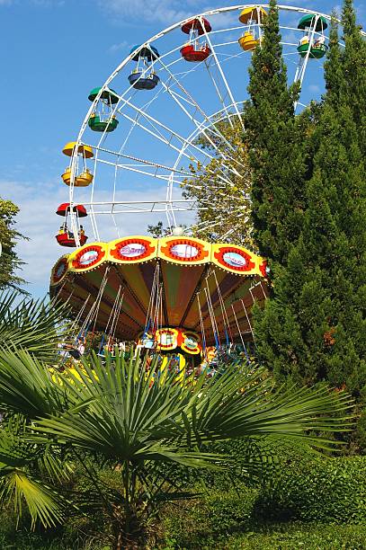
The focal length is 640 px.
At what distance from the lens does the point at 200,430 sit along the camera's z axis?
4414mm

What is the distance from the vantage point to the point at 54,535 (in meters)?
7.19

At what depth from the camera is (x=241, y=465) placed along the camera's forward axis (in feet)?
16.3

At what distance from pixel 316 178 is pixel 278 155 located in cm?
81

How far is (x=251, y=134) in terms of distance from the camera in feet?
34.4

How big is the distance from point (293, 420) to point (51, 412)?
1777 millimetres

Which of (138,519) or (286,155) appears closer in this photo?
(138,519)

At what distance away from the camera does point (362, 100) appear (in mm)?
10211

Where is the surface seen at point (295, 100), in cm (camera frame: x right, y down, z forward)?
(184, -286, 1053)

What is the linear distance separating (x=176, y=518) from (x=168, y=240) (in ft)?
25.9

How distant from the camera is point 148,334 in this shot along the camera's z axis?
16672 millimetres

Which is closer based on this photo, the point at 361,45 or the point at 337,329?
the point at 337,329

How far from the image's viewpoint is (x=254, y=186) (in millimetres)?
10172

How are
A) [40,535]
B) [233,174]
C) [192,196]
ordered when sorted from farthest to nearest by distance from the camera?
[192,196], [233,174], [40,535]

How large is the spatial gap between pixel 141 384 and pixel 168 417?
0.31 meters

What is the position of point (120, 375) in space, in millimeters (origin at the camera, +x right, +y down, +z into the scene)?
(-431, 697, 4484)

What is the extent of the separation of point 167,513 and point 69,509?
2.74 metres

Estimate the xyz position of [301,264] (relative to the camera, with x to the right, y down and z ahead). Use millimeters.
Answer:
(1682, -147, 9141)

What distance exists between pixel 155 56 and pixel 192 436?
1838 cm

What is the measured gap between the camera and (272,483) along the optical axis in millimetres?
6617

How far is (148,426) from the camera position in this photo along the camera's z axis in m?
4.27

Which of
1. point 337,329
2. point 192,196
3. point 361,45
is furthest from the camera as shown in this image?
point 192,196

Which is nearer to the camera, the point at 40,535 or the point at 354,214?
the point at 40,535
